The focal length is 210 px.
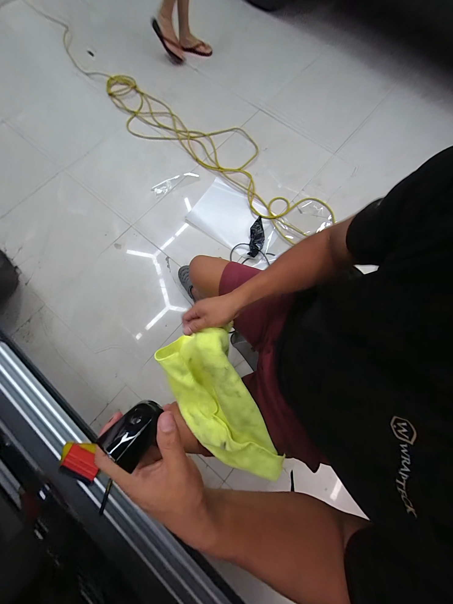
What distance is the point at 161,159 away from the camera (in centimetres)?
135.8

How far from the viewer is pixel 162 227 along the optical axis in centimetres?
119.6

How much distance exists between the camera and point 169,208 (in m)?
1.191

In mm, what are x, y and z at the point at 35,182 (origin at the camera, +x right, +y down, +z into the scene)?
(-1190, -746, 1298)

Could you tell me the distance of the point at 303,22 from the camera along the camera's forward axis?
1310 mm

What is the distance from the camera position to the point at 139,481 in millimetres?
206

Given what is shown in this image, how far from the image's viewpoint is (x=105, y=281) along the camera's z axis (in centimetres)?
108.6

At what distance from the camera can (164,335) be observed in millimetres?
1019

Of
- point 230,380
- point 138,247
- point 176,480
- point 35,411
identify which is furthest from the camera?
point 138,247

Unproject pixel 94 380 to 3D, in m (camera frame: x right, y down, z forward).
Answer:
(-0.593, 0.353, 0.936)

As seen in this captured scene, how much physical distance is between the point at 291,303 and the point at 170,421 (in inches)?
11.79

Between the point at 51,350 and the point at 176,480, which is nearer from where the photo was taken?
the point at 176,480

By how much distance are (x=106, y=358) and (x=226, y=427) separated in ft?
2.544

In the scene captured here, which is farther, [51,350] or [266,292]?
[51,350]

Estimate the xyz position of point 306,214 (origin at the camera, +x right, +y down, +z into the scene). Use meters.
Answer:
(0.451, -0.494, 1.172)

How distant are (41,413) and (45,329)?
548mm

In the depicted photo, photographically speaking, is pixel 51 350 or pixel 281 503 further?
pixel 51 350

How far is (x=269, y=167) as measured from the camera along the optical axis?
1454 mm

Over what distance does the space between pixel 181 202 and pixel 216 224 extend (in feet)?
0.842

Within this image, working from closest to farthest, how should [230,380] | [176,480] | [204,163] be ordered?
[176,480]
[230,380]
[204,163]

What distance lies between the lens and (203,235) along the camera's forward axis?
1119mm

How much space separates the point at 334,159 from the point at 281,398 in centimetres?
137.6

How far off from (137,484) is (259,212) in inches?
47.62
